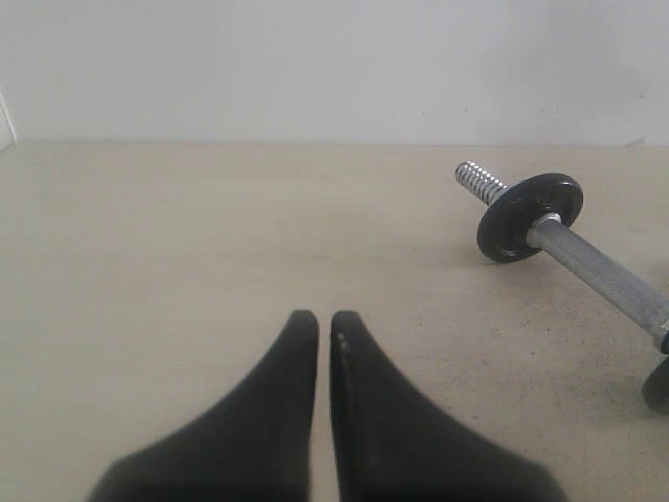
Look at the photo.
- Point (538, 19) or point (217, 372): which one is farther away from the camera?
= point (538, 19)
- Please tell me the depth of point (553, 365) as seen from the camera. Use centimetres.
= 36
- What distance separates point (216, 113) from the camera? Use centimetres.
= 66
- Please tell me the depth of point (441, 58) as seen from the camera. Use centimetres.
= 61
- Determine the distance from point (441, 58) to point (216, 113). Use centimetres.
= 29
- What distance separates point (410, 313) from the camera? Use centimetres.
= 41
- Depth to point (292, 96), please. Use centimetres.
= 65
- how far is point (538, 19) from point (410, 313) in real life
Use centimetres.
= 39
